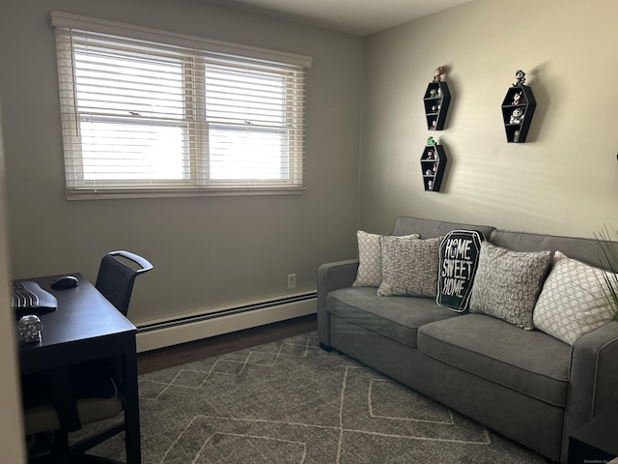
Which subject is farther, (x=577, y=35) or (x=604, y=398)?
(x=577, y=35)

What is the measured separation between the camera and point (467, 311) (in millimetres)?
2717

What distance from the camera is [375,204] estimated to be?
13.5 ft

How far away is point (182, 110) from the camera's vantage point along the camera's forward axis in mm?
3225

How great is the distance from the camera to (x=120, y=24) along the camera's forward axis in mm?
2885

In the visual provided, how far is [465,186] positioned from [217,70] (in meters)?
1.99

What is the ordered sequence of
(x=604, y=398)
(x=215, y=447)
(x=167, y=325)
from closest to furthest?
(x=604, y=398)
(x=215, y=447)
(x=167, y=325)

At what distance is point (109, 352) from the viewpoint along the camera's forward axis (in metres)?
1.57

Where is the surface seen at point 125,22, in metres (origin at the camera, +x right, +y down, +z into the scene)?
(-1.17, -1.33, 2.93)

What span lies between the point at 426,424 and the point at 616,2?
8.05 ft

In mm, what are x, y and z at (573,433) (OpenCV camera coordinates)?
(891, 680, 1552)

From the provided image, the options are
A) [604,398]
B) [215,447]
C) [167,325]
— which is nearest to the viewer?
[604,398]

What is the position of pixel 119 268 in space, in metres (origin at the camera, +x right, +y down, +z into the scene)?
(-0.86, 0.16, 2.08)

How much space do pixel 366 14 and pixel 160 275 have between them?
247 cm

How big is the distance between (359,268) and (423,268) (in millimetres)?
475

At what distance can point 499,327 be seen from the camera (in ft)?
7.79

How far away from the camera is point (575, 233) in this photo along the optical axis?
9.06 feet

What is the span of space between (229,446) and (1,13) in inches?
104

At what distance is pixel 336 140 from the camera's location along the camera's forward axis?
4043 mm

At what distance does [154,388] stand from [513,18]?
3186 millimetres

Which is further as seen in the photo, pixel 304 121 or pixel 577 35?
pixel 304 121

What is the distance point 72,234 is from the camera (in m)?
2.91

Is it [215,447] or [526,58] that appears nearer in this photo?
[215,447]
